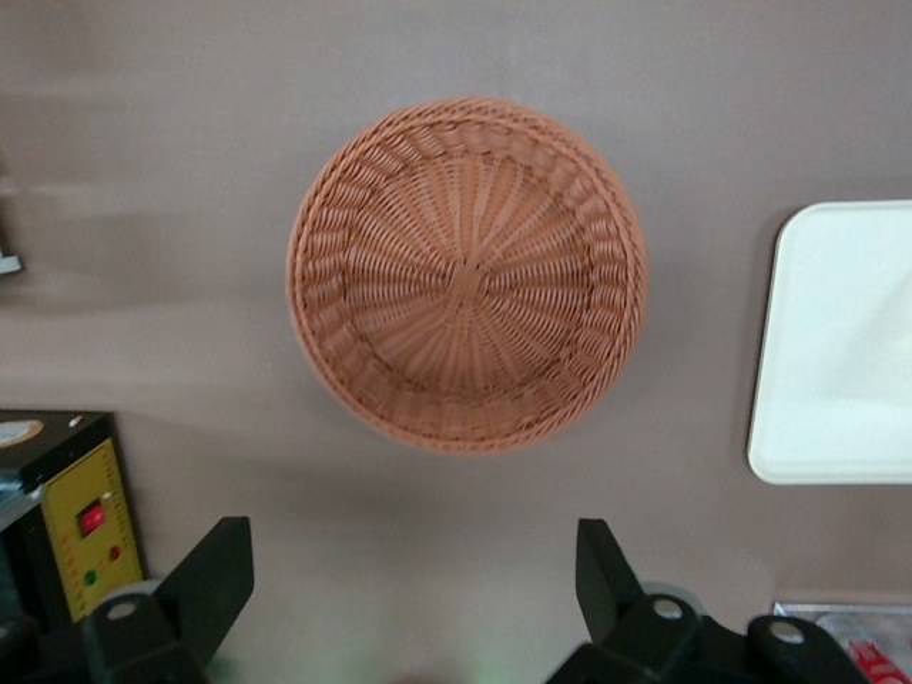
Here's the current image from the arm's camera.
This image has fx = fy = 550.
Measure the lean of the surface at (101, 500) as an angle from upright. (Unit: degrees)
~1 deg
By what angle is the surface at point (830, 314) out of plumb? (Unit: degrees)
~89 deg
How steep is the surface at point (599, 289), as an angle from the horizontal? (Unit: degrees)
~60 deg
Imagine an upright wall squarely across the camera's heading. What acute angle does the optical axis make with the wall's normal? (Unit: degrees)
~72 deg
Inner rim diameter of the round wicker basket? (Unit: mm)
~274 millimetres
